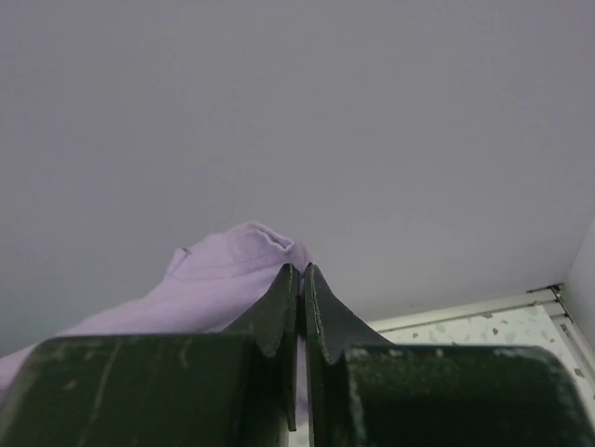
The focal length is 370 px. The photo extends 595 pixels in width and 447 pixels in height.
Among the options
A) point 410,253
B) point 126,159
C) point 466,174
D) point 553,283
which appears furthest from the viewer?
point 553,283

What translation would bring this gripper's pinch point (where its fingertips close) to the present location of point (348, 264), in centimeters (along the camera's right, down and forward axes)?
(6.9, 3.7, 42.9)

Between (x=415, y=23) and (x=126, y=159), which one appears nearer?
(x=415, y=23)

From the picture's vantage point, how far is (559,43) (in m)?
0.354

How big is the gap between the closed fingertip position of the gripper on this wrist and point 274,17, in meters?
0.272

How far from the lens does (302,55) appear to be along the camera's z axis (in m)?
0.349

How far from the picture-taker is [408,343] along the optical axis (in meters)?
0.033

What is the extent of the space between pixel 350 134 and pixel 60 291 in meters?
0.527

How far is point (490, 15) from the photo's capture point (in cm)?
33.3

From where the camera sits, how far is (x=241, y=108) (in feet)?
1.258

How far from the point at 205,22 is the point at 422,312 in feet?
1.939

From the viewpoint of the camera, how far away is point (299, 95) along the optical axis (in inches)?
14.84

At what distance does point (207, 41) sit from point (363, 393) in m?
0.369

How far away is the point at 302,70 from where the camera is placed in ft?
1.178

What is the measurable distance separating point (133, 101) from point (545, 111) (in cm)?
44.6

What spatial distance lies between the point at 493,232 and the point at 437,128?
21.9 centimetres

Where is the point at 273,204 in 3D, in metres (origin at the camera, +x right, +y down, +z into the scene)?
(-0.041, -0.032, 0.481)

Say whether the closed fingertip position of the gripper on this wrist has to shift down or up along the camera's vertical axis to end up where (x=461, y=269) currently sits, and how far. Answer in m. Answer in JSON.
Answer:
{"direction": "down", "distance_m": 0.049}

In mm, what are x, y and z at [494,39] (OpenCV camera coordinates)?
(182, -183, 349)

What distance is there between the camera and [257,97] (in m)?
0.376

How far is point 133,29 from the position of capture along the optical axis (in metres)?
0.324

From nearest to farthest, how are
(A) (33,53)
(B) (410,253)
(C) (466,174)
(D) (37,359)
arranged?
1. (D) (37,359)
2. (A) (33,53)
3. (C) (466,174)
4. (B) (410,253)

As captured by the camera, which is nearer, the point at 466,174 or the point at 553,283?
the point at 466,174

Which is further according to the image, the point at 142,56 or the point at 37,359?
the point at 142,56

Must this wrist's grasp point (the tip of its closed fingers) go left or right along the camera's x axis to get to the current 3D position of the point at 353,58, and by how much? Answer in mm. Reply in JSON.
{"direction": "right", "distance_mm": 49}

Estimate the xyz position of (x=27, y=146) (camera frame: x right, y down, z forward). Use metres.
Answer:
(-0.308, -0.091, 0.401)

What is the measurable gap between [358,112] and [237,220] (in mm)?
214
